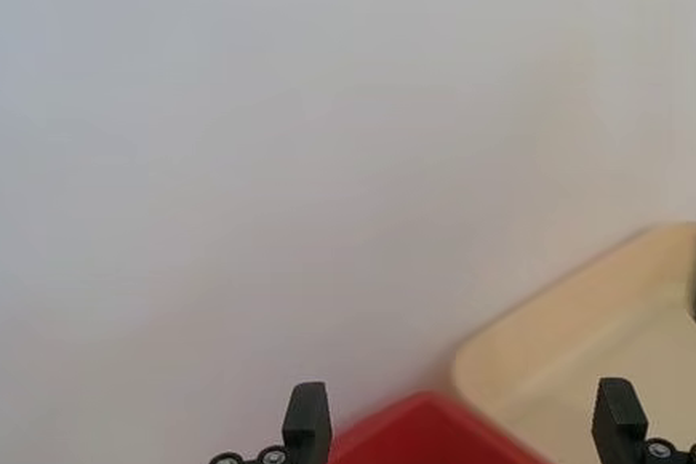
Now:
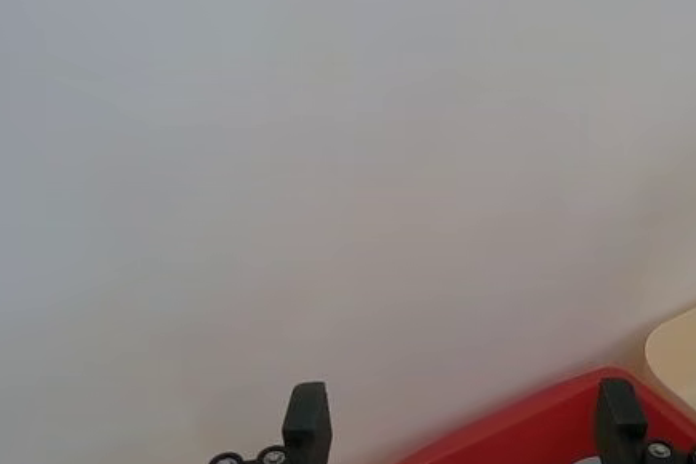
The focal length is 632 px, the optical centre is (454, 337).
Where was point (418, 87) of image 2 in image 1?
[58, 161]
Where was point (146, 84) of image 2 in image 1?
out of view
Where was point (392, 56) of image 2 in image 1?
[14, 133]
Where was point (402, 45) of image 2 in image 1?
[23, 120]
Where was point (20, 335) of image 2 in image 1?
out of view
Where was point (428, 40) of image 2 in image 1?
[57, 111]
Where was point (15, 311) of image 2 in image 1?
out of view
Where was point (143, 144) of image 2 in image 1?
out of view
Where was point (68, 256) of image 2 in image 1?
out of view
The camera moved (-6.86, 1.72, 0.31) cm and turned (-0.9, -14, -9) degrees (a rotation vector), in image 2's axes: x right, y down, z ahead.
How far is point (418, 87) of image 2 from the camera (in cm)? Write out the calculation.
Same point in image 1: (58, 161)
Lens distortion: small
Without the rotation = (58, 161) rotated by (0.9, 14, 9) degrees = (274, 127)
Parallax in x = 274 − 418 = -144 px
Pixels from centre = 274 − 454 = -180 px
Depth = (focal length × move right − pixels from centre × move ahead) / parallax = (632 × (-6.86) − (-180) × 0.31) / (-144) = (-4335.52 − (-55.8)) / (-144) = -4279.72 / (-144) = 29.7 cm
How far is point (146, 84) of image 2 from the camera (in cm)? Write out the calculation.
Same point in image 1: out of view, so can't triangulate
Depth ≈ 23.3 cm
